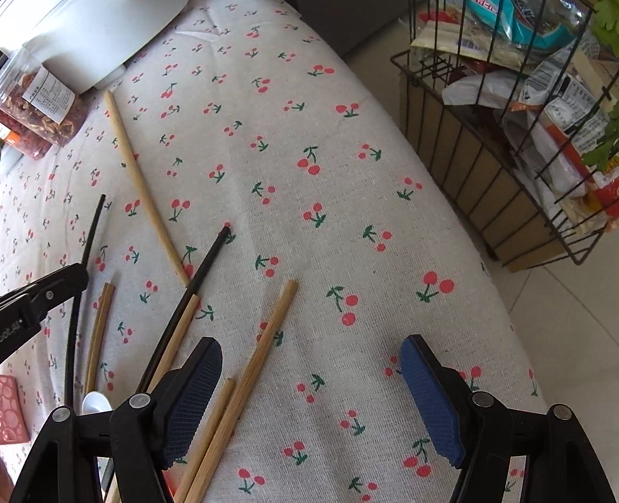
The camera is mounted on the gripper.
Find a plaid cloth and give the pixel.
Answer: I can't spot any plaid cloth.
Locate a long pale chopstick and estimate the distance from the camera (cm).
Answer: (x=143, y=188), 17.3 cm
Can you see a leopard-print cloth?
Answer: nope
